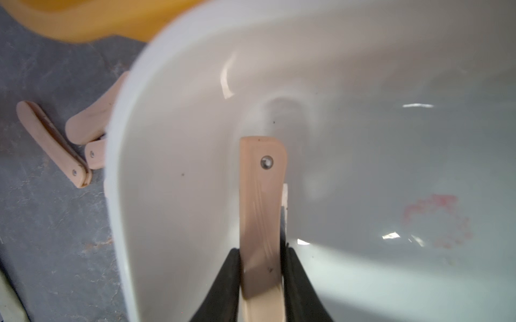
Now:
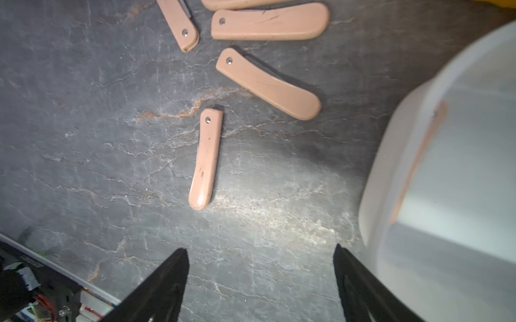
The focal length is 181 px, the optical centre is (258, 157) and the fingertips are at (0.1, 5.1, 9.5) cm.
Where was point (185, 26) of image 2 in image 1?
[73, 167]
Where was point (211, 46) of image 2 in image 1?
[102, 173]
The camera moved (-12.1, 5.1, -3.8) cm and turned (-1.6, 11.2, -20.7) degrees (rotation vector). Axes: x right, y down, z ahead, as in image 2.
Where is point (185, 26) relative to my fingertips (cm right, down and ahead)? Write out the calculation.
Same point in image 1: (73, 167)
Lens distortion: small
Corrected for the turn = (73, 167) rotated by (1.6, -11.2, 20.7) degrees = (-7, 72)
Disparity in x = -7 - 185 = -192 px
Pixels from centre = -7 - 258 = -265 px
Depth = (focal length · move right - pixels from centre · move ahead) / disparity = (181 · (-12.1) - (-265) · (-3.8)) / (-192) = (-2190.1 - 1007) / (-192) = -3197.1 / (-192) = 16.7 cm
Right of the camera ≈ -6.7 cm
Down from the camera ≈ -11.3 cm
From the fingertips = (right, down, depth) - fingertips = (-6.7, -11.3, 16.7) - (0.1, 5.1, 9.5) = (-6.8, -16.4, 7.2) cm
Between the fingers? no
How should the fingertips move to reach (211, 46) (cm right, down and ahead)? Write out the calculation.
Same point in image 1: (102, 173)
Lens distortion: small
Corrected for the turn = (102, 173) rotated by (1.6, -11.2, 20.7) degrees = (34, 95)
Disparity in x = 34 - 211 = -177 px
Pixels from centre = 34 - 258 = -224 px
Depth = (focal length · move right - pixels from centre · move ahead) / disparity = (181 · (-12.1) - (-224) · (-3.8)) / (-177) = (-2190.1 - 851.2) / (-177) = -3041.3 / (-177) = 17.2 cm
Right of the camera ≈ -4.4 cm
Down from the camera ≈ -9.9 cm
From the fingertips = (right, down, depth) - fingertips = (-4.4, -9.9, 17.2) - (0.1, 5.1, 9.5) = (-4.5, -15.0, 7.7) cm
Between the fingers? no
